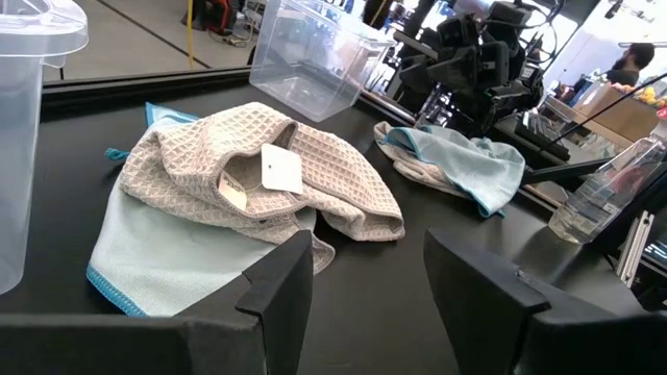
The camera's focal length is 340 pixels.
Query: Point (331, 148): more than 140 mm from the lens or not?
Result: yes
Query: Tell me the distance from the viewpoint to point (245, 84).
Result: ~55.4 cm
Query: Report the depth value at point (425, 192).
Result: ~51.1 cm
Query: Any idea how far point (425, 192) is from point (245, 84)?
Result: ~33.8 cm
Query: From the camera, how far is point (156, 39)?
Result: ~277.1 cm
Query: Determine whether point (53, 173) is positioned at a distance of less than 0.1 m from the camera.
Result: no
